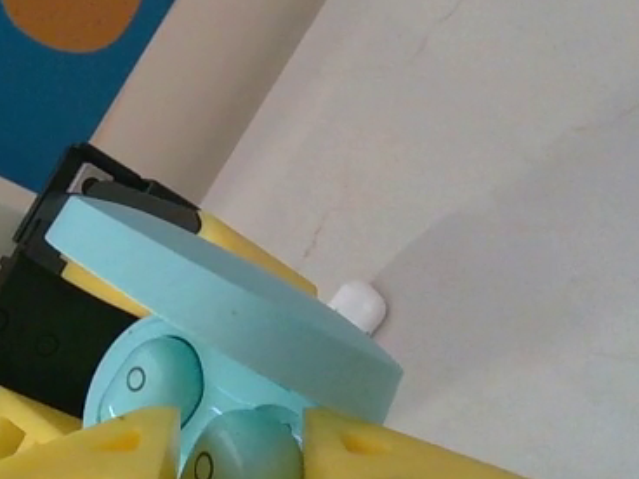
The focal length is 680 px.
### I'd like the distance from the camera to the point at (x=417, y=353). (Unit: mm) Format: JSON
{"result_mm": 497}

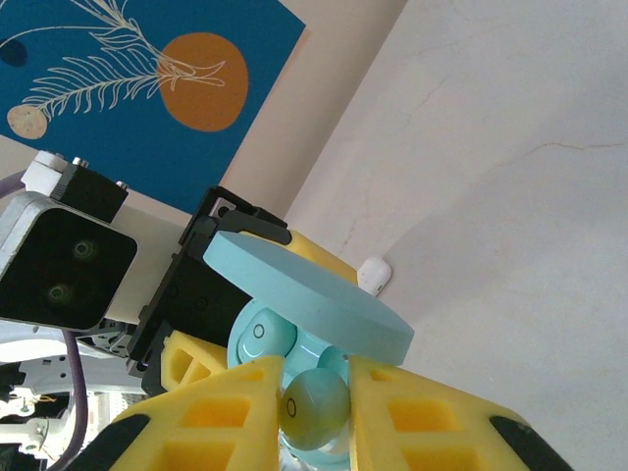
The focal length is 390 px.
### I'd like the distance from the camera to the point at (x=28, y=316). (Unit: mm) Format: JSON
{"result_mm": 137}

